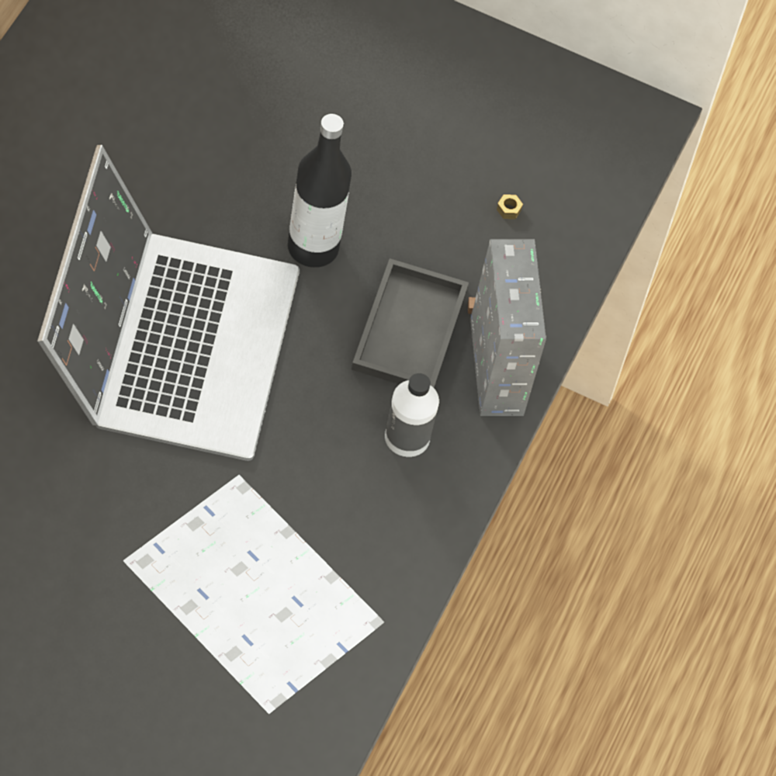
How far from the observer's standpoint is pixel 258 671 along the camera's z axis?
148.32 inches

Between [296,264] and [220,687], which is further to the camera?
[296,264]

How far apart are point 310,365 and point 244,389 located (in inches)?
4.25

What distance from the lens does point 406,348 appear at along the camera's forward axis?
159.67 inches

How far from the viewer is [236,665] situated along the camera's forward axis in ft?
12.36

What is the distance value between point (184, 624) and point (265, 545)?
0.16 metres

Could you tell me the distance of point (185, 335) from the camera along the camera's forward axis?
4014 mm

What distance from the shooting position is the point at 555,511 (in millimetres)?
4973

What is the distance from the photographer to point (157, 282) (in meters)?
4.06

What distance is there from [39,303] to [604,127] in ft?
3.00

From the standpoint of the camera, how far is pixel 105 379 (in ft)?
12.95

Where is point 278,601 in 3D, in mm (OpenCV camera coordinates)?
(-148, 289, 3826)

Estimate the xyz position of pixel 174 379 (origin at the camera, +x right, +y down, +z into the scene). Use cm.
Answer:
(-30.0, -1.1, 397.4)

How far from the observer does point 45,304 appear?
4031 millimetres

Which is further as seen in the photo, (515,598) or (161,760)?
(515,598)

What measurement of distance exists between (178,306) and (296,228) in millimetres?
204

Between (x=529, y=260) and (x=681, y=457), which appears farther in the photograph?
(x=681, y=457)
